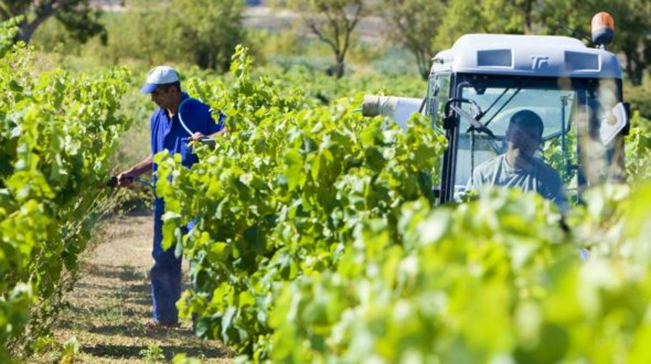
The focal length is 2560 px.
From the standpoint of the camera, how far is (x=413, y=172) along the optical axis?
10719 millimetres

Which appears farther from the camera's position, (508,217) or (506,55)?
(506,55)

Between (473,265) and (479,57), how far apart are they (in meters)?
8.48

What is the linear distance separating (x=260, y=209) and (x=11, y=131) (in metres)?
1.57

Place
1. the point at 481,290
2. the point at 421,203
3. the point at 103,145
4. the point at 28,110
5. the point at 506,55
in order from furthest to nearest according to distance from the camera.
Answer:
the point at 103,145 → the point at 506,55 → the point at 28,110 → the point at 421,203 → the point at 481,290

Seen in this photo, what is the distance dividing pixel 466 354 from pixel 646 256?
0.62 metres

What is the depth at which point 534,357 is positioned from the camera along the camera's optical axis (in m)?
5.02

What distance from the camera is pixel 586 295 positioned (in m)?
5.08

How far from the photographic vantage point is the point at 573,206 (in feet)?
46.6

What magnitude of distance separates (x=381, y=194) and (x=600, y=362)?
17.7 feet

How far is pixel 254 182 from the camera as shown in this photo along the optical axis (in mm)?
11844

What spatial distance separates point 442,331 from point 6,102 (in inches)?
378

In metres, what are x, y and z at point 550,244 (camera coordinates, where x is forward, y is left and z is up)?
(6.93, -0.61, -0.17)

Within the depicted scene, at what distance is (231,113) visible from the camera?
17856 millimetres

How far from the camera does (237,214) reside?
38.7 ft

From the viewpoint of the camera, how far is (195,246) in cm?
1143

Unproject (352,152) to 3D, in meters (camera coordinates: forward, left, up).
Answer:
(11.11, -0.12, 0.13)

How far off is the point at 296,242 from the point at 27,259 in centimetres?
208

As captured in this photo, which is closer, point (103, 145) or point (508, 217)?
point (508, 217)

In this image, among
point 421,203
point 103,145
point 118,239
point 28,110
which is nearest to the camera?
point 421,203

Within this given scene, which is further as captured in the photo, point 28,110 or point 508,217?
point 28,110

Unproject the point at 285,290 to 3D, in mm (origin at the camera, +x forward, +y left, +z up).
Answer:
(7653, 121, -325)

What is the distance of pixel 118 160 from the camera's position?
34050 millimetres
